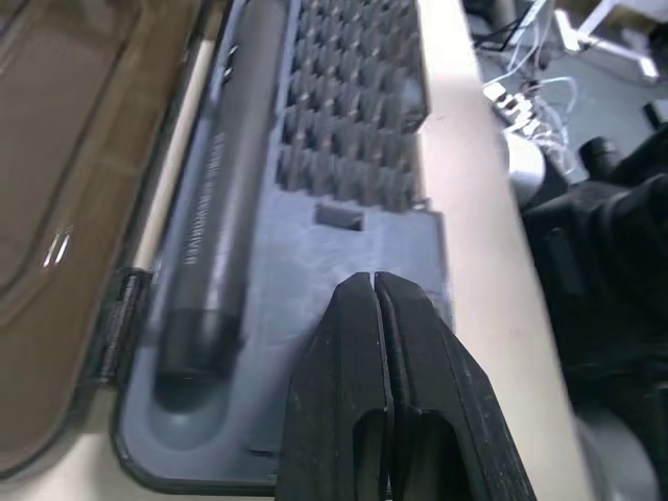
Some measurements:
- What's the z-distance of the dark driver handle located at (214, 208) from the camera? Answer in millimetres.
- Close to 98 mm.
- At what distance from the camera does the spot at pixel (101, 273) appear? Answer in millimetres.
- Somewhere near 102 mm.
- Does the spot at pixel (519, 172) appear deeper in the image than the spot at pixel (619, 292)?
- Yes.
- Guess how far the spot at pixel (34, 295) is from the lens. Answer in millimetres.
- I'd say 95 mm.
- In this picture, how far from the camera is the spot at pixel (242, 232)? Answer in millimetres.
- Maybe 100 mm.
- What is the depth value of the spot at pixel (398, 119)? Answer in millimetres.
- Estimated at 142 mm.
